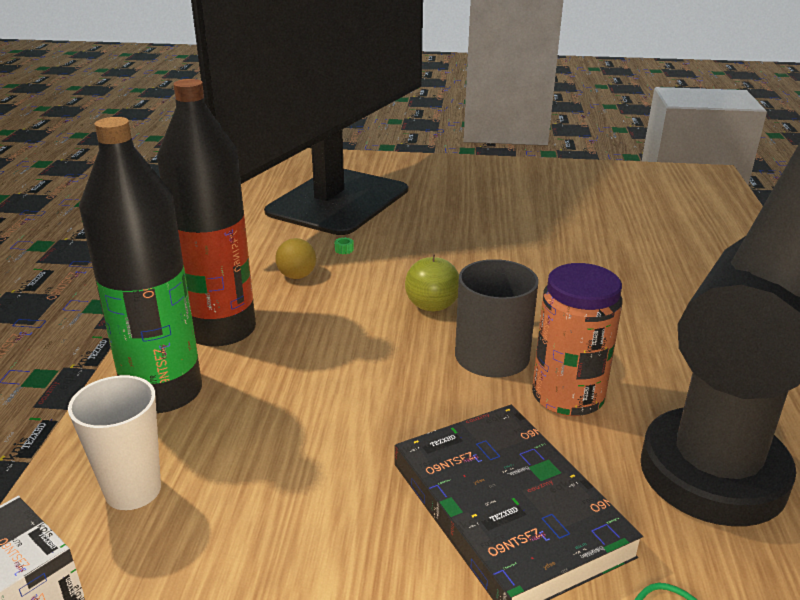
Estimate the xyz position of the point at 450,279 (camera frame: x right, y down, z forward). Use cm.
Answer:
(6.4, -2.6, 100.1)

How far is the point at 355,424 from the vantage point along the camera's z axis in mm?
842

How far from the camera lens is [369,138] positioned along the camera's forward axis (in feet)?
12.07

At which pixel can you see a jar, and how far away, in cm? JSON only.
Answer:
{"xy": [576, 338], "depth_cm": 79.6}

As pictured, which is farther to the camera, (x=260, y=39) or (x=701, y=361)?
(x=260, y=39)

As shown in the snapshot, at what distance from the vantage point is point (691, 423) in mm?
729

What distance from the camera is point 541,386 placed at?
853mm

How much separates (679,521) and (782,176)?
0.32 metres

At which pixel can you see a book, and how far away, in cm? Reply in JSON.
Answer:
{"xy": [515, 506], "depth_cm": 70.5}

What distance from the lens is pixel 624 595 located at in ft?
2.16

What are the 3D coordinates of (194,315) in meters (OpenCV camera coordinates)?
(-0.247, 0.019, 0.946)

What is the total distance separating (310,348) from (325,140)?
432 mm

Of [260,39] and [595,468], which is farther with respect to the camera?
[260,39]

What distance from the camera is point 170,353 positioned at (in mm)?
826

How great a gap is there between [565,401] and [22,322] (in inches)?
77.42

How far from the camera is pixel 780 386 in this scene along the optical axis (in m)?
0.64

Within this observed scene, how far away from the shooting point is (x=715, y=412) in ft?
2.29

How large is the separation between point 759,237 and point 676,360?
0.34 meters

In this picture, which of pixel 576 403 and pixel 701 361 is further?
pixel 576 403
